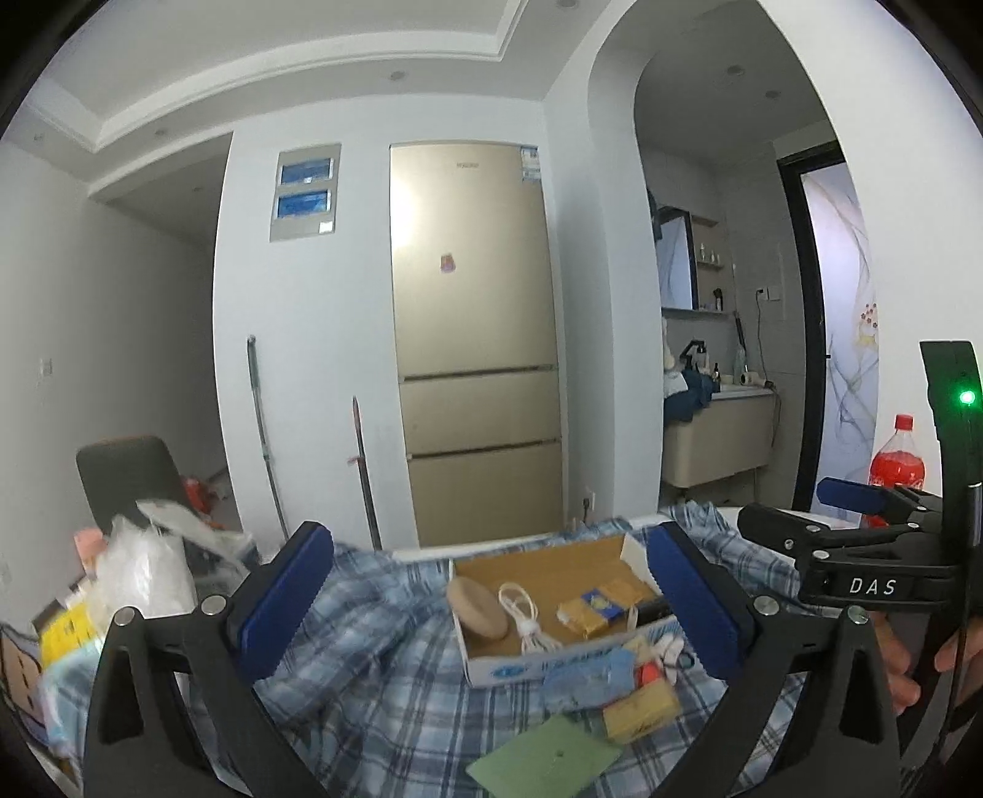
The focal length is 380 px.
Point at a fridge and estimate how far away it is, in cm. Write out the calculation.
Position in the image: (472, 278)
Opposite edges: (396, 346), (555, 336)
Span in pixels = sqrt((555 - 396)**2 + (346 - 336)**2) = 159 px
Physical span ~ 51.2 cm
Distance = focal length * physical span / span in pixels = 380 * 51.2 / 159 = 122.4 cm
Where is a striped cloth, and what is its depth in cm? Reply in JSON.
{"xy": [370, 693], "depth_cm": 24.7}
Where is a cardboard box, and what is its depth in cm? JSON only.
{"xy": [554, 574], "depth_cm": 45.9}
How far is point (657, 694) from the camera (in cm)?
20.0
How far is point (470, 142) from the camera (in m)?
1.064
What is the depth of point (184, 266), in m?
2.426
